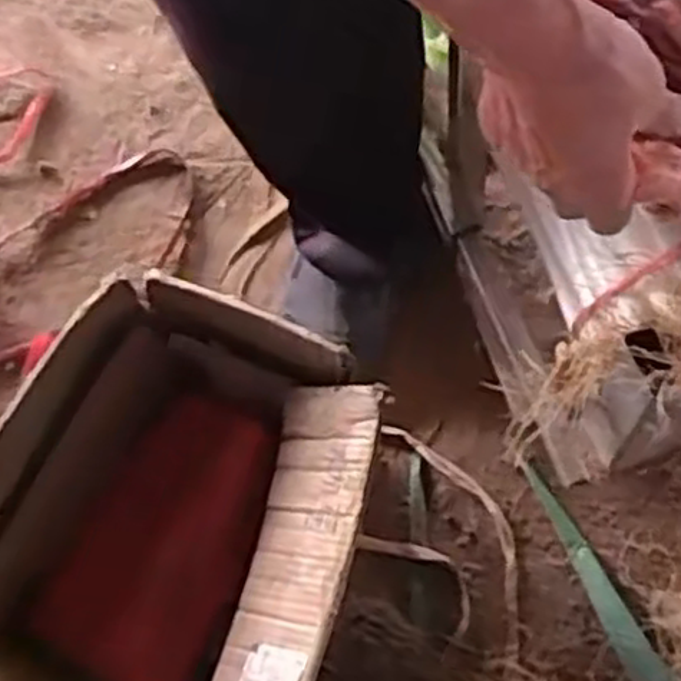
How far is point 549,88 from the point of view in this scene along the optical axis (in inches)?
16.00

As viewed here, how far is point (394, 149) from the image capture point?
952 mm

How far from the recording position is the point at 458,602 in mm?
878

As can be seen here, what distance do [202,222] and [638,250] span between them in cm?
59.0

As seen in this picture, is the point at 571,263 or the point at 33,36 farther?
the point at 33,36

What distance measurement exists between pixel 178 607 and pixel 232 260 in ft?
1.193

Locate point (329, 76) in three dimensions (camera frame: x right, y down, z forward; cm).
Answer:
(-1.0, -25.0, 92.7)

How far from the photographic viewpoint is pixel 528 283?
40.11 inches

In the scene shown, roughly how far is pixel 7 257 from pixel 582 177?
760mm

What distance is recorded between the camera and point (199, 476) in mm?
852

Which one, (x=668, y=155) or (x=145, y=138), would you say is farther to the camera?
(x=145, y=138)

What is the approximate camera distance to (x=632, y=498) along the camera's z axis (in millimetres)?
896

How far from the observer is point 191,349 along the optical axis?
2.637ft

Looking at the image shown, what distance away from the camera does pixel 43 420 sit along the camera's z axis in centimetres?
79.5

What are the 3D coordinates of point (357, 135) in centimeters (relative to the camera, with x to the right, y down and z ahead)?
(1.7, -19.8, 94.3)

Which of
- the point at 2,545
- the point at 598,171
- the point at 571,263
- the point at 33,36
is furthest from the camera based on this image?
the point at 33,36

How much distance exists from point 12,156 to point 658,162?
830 millimetres

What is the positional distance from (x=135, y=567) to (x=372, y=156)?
0.429 metres

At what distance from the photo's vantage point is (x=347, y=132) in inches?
37.01

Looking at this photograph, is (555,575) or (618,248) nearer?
(618,248)

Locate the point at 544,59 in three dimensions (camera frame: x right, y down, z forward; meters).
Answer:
(0.083, -0.115, 0.393)

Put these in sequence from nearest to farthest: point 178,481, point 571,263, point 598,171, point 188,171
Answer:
point 598,171 < point 571,263 < point 178,481 < point 188,171

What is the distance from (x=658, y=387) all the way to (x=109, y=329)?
46.5 cm
